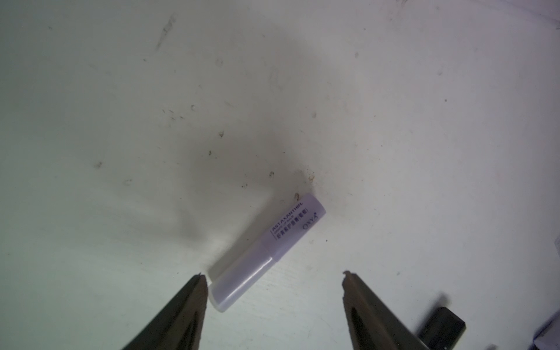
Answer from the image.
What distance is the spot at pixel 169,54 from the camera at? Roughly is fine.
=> Approx. 10 cm
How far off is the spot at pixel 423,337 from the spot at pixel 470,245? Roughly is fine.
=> Approx. 9 cm
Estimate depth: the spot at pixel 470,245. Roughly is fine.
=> Approx. 18 cm
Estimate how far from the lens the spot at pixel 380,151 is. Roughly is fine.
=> Approx. 14 cm
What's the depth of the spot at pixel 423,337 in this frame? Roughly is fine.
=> Approx. 18 cm
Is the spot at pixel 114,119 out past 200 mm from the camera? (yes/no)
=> No
